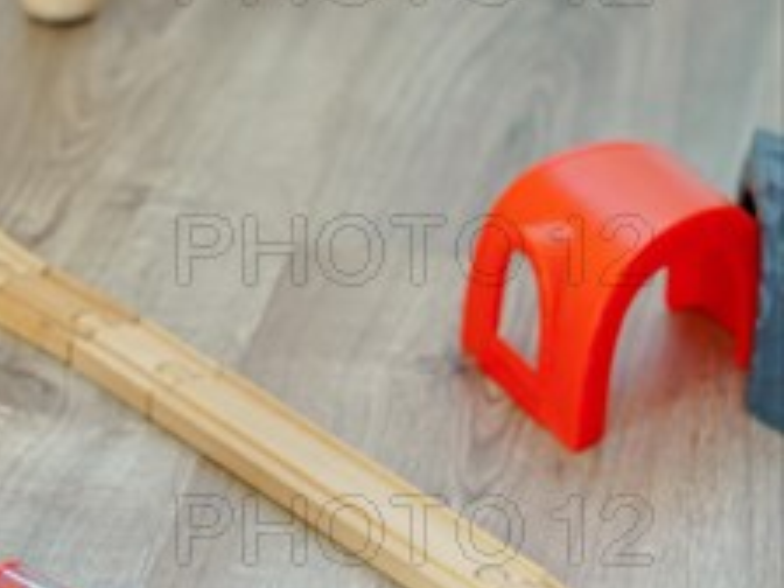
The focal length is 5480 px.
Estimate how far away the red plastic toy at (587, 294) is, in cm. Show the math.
Opposite edges: (593, 143), (593, 447)
Actual span ≈ 12.8 cm
Span in pixels = 447 − 143 = 304 px
Depth = focal length × actual span ÷ span in pixels = 5480 × 12.8 ÷ 304 = 230.7 cm
